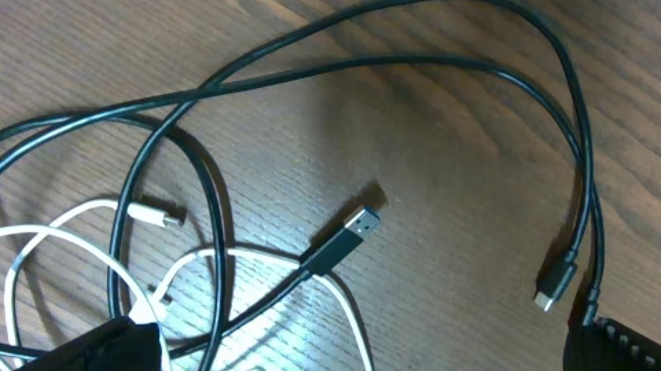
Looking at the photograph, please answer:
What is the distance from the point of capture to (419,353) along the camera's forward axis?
220 millimetres

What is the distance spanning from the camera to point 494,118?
0.209 meters

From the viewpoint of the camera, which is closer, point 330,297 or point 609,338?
point 609,338

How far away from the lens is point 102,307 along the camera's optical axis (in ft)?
0.748

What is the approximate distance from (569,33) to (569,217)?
8.9cm

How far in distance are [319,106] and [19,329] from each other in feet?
0.606

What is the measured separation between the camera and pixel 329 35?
21.0cm

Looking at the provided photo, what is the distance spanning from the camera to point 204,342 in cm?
22.4

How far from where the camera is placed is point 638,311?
0.692 ft

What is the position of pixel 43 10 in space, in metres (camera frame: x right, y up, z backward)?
(-0.134, 0.082, -0.218)

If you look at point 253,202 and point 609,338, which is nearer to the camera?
point 609,338

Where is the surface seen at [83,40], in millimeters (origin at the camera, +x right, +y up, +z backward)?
(-116, 68, -218)

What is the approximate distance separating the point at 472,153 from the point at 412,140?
0.096 ft

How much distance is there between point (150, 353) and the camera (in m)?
0.097

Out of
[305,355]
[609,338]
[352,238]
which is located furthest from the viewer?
[305,355]

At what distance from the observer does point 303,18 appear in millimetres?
211

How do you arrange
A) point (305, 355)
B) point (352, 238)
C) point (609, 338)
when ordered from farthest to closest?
point (305, 355)
point (352, 238)
point (609, 338)

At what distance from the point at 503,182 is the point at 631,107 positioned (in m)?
0.072

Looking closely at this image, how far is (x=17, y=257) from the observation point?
225mm

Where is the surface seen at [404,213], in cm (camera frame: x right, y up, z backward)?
(3.6, -1.4, -21.5)

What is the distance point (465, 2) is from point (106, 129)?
0.592 ft

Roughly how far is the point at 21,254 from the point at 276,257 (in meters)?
0.123

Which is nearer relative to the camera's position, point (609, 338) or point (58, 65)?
point (609, 338)
